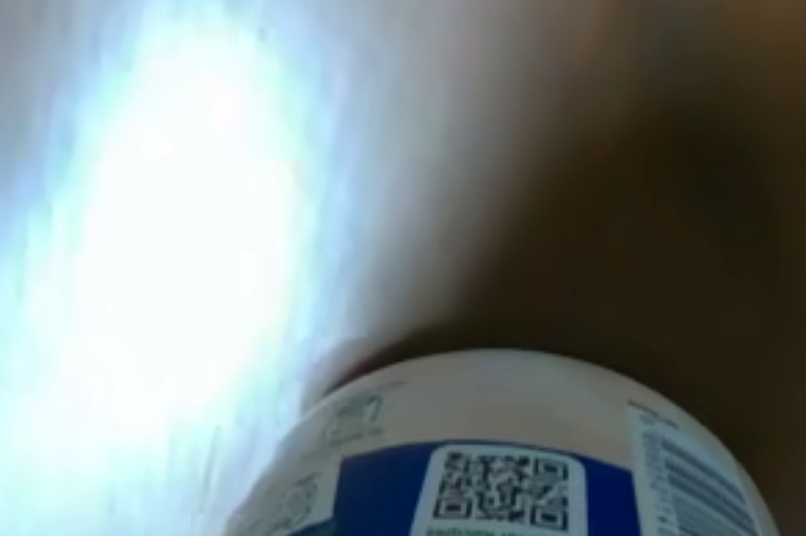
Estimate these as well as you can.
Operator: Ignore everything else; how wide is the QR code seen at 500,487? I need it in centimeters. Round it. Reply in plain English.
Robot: roughly 1 cm
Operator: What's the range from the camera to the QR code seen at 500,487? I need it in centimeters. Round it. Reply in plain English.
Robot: Estimated at 8 cm.
